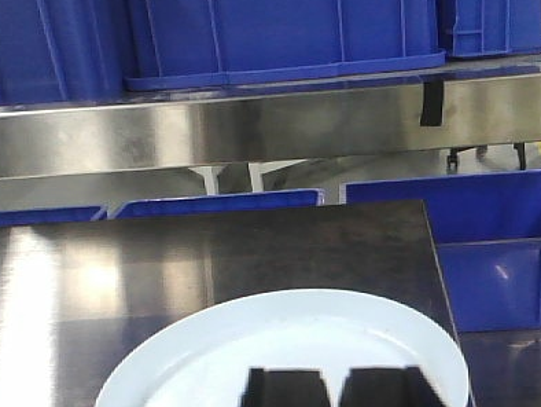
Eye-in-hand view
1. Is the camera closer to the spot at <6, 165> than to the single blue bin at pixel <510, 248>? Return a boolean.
True
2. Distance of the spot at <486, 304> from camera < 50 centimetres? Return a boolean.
False
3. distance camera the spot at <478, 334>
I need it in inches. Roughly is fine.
44 inches.
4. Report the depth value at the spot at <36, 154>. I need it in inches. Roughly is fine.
25 inches.
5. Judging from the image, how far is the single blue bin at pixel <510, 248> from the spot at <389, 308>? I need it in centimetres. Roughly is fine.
72 centimetres.
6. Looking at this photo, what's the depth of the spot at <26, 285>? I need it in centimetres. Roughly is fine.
53 centimetres.
